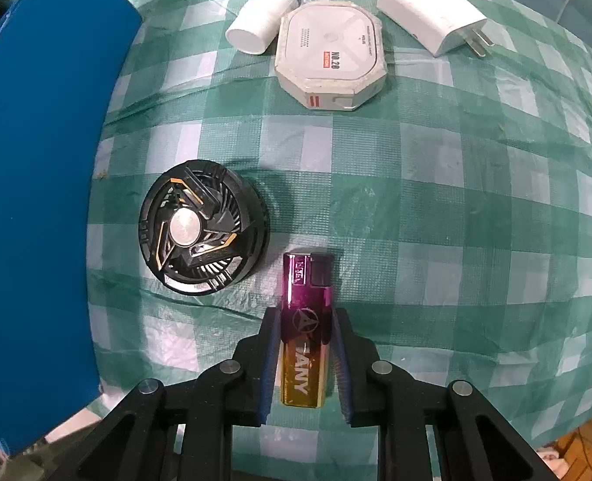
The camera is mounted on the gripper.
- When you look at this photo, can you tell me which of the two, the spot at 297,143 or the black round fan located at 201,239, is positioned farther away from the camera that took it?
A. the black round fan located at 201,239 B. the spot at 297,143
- B.
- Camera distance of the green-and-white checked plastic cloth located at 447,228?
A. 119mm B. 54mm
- A.
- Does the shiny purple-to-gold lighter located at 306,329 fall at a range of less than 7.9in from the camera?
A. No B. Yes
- B.
